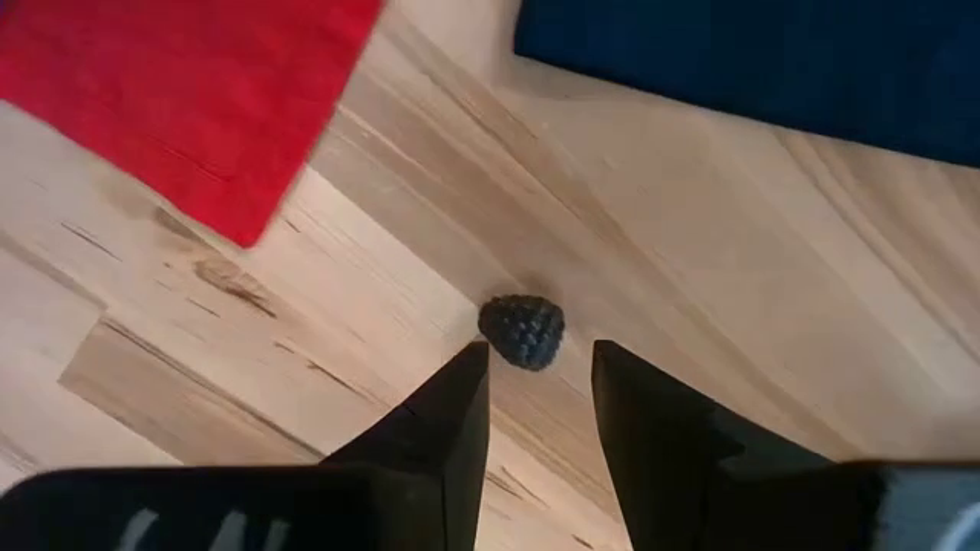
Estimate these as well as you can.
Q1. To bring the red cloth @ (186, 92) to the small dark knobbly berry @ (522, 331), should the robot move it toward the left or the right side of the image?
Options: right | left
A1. right

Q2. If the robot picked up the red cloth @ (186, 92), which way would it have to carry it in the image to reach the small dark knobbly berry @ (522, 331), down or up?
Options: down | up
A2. down

